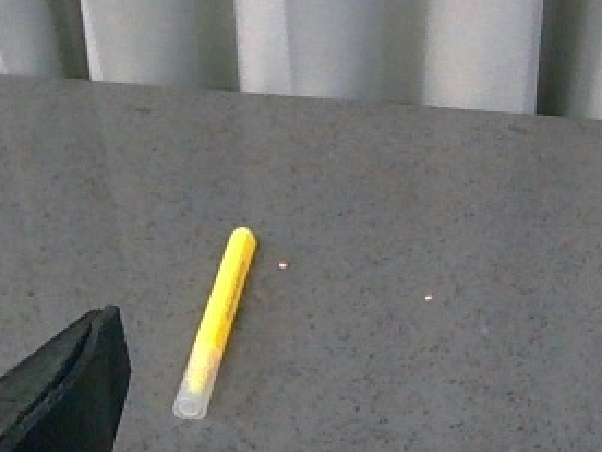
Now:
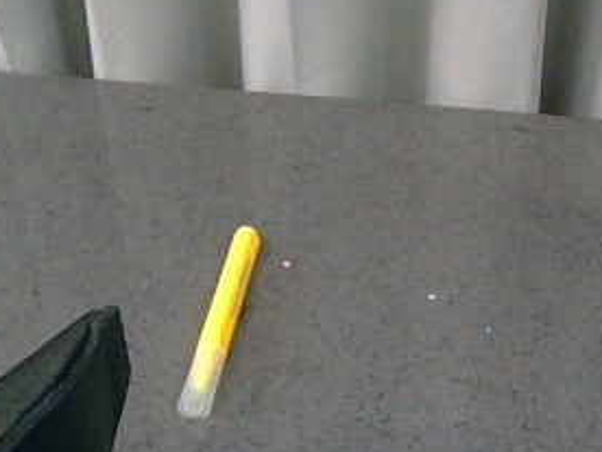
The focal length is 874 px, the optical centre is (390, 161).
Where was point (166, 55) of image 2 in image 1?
[162, 57]
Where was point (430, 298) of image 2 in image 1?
[426, 299]
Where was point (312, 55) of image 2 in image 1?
[309, 57]
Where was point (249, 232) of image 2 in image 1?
[245, 233]
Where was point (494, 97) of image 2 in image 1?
[490, 98]
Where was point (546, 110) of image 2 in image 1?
[542, 110]
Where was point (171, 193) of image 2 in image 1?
[167, 195]
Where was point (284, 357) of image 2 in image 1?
[280, 358]
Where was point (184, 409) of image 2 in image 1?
[180, 411]
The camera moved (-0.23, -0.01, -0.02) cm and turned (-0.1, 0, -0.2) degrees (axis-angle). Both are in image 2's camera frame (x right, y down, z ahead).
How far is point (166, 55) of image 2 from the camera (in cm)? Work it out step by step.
In image 1: (162, 57)
Lens distortion: small
Corrected for the turn = (162, 57) rotated by (0.1, 0, 0.2) degrees = (162, 55)
Disparity in x = 162 - 166 = -4 px, too small to triangulate
Depth ≈ 69.2 cm
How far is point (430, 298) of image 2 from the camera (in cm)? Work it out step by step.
In image 1: (426, 299)
Lens distortion: small
Corrected for the turn = (426, 299) rotated by (0.1, 0, 0.2) degrees = (426, 298)
Disparity in x = 426 - 430 = -4 px, too small to triangulate
Depth ≈ 48.4 cm
